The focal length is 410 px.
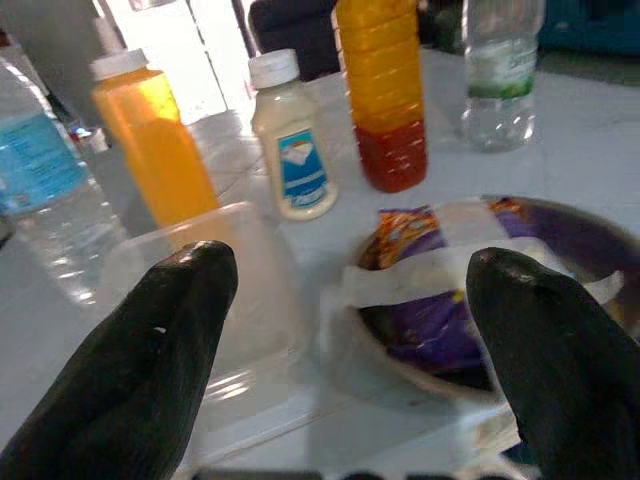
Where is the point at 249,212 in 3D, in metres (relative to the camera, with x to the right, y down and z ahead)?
(-0.054, -0.019, 0.299)

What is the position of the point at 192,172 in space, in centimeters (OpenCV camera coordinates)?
(-9.8, -5.0, 30.4)

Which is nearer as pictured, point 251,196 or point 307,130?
point 307,130

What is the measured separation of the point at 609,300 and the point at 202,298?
0.219 m

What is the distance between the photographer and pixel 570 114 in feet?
1.401

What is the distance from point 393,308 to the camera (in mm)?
216

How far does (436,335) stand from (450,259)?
51mm

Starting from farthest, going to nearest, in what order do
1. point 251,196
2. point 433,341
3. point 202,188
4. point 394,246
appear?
point 251,196, point 202,188, point 394,246, point 433,341

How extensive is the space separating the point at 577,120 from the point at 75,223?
474mm

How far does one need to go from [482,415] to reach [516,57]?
0.301 m

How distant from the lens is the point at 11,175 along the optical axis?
25.5 cm

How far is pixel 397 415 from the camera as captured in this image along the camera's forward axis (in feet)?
0.647

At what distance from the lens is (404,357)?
0.193 meters

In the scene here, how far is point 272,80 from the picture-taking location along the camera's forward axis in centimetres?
30.2

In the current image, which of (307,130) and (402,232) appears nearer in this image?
(402,232)

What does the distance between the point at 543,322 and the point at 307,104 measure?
0.939 feet

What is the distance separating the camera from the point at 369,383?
215 mm

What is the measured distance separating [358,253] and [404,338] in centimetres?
7.4

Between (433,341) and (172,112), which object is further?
(172,112)

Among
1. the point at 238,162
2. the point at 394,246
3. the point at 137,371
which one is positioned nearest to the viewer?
the point at 137,371

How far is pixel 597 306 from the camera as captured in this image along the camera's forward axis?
0.067 meters

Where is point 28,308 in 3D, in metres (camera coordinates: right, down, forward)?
(-0.259, 0.062, 0.352)

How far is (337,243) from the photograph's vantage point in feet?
1.063
